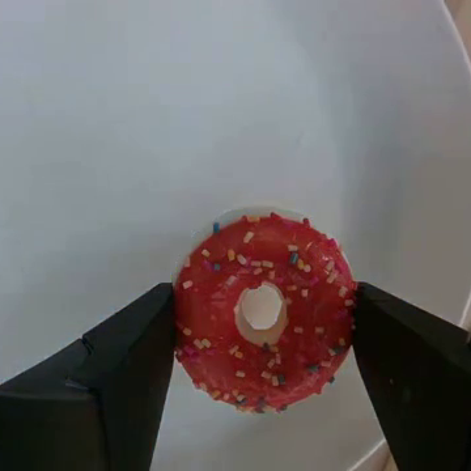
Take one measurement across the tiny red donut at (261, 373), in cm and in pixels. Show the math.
Real size ≈ 4.6 cm
Edge pixels: (265, 216), (265, 410)
Size in the image = 410 - 216 = 194 px
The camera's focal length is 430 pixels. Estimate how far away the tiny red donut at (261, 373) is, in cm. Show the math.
Depth = focal length * real size / size in the image = 430 * 4.6 / 194 = 10.2 cm
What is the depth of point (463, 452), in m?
0.064
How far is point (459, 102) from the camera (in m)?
0.116
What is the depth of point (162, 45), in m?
0.130
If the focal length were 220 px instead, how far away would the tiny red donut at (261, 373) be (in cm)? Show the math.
Depth = focal length * real size / size in the image = 220 * 4.6 / 194 = 5.2 cm
